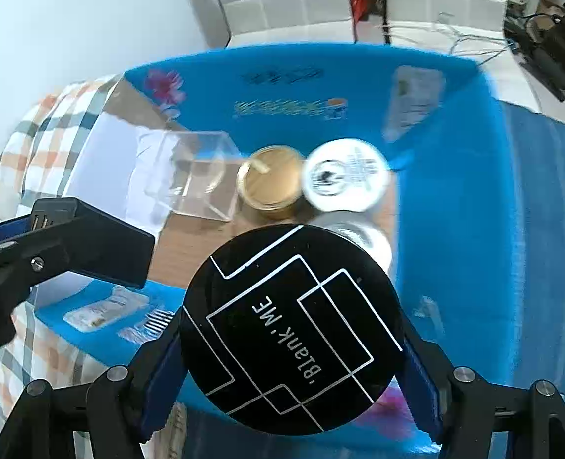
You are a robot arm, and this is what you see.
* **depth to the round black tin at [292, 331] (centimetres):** 9
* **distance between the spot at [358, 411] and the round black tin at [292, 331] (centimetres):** 4
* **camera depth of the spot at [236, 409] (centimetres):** 9
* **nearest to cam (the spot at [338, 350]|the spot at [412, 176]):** spot at [338, 350]
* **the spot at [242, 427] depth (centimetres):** 23
